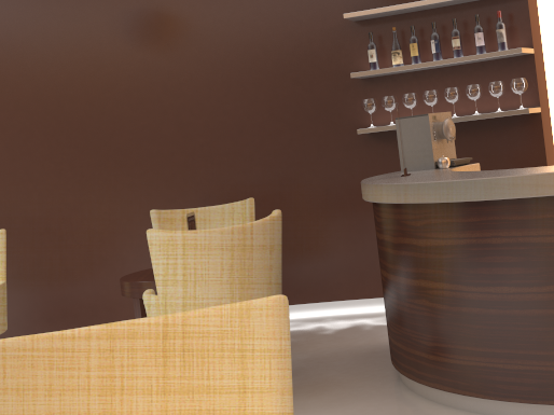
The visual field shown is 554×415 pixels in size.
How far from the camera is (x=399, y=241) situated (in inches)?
189

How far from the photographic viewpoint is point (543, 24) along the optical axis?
24.3 ft

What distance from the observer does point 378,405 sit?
482cm

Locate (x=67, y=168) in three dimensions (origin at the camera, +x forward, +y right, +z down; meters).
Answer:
(7.75, -1.66, -0.31)

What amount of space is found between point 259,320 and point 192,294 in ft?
8.78

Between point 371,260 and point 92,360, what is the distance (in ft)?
17.5

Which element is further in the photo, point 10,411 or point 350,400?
point 350,400

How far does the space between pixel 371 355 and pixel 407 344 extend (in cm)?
111

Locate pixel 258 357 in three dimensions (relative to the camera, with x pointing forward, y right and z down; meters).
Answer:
(2.11, -0.04, 0.32)

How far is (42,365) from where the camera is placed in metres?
2.15

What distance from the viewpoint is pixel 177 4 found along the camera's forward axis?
24.9 ft

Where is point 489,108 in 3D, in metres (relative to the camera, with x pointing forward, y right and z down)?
(6.87, 1.56, -0.72)

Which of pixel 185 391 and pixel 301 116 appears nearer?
pixel 185 391

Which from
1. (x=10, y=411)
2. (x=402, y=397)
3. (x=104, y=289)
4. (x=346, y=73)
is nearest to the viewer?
(x=10, y=411)

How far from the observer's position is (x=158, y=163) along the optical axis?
7.70 meters

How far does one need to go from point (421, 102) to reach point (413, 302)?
2.72 metres

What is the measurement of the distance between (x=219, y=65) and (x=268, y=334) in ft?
18.6

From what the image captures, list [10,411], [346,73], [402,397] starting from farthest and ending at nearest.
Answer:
[346,73], [402,397], [10,411]

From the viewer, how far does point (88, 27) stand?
7.67 meters

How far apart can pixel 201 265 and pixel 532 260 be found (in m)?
1.60

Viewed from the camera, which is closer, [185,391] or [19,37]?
[185,391]

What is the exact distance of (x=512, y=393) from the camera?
425cm

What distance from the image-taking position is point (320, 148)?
7439 millimetres
